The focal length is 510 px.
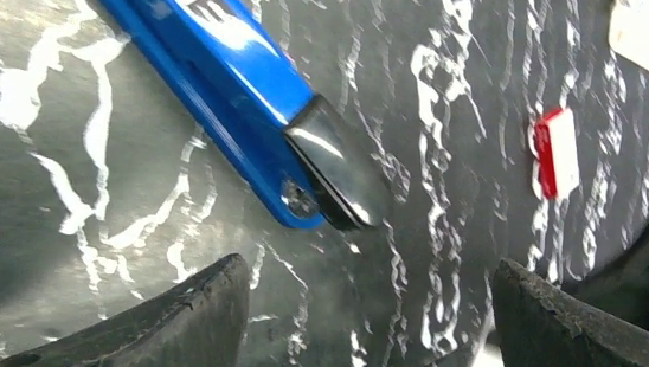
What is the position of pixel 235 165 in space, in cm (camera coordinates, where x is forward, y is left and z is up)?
(24.7, 4.1, 0.8)

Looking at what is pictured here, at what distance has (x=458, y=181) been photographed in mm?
357

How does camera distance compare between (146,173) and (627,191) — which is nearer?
(146,173)

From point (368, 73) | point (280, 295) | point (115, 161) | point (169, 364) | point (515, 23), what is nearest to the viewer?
point (169, 364)

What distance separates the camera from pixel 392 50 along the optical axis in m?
0.305

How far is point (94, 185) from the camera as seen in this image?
21.3 centimetres

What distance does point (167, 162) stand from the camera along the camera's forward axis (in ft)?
0.755

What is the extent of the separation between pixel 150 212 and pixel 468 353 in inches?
10.74

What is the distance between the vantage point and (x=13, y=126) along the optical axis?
19.5cm

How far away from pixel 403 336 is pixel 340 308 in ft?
0.210

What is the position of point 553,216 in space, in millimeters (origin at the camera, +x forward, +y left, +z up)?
(446, -209, -29)

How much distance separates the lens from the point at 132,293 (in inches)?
8.88

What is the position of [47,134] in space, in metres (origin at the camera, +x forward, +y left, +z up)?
(0.202, 0.102, 0.018)

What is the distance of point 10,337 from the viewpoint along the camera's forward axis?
0.657 ft

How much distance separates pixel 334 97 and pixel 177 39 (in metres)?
0.102

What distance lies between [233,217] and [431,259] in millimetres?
155

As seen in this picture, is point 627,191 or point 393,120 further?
point 627,191

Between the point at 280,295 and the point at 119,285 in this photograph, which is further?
the point at 280,295

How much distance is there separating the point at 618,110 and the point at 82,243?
0.513 metres

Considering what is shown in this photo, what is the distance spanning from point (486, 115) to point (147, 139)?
0.797ft

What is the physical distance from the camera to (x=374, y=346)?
32.0cm

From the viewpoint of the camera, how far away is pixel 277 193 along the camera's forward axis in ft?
0.829

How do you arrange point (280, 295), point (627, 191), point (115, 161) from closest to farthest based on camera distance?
point (115, 161) < point (280, 295) < point (627, 191)
